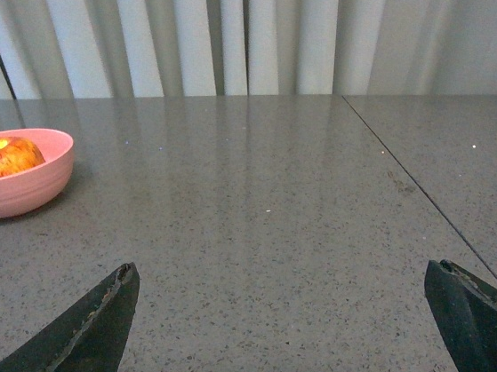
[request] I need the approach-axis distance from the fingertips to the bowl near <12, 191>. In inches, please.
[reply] Close to 7.2 inches.
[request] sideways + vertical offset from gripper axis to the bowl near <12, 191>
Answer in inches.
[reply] Shift 8.1 inches left and 3.2 inches down.
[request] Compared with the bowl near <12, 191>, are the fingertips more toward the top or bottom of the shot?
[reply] The fingertips are closer to the bottom edge than the bowl near <12, 191>.
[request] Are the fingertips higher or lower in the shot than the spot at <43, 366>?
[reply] In the shot, the fingertips appear higher than the spot at <43, 366>.
